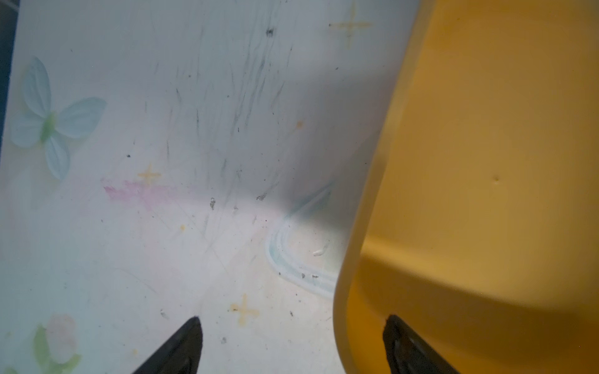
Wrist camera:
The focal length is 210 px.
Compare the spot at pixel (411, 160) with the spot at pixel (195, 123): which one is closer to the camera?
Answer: The spot at pixel (411, 160)
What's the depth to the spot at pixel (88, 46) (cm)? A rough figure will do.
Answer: 20 cm
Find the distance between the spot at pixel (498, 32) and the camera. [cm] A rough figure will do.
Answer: 12 cm
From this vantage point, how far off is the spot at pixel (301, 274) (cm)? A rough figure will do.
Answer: 16 cm
